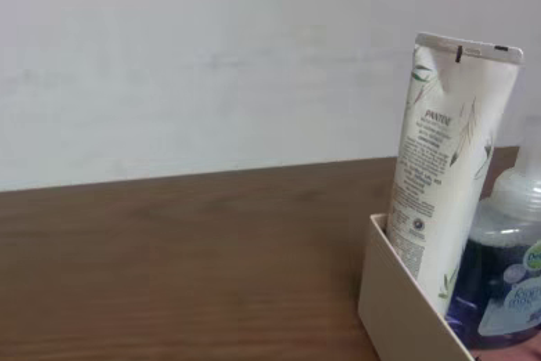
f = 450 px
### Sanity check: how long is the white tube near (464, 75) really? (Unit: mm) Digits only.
131

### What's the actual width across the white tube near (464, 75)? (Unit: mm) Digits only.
51

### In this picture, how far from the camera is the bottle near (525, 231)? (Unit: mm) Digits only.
276

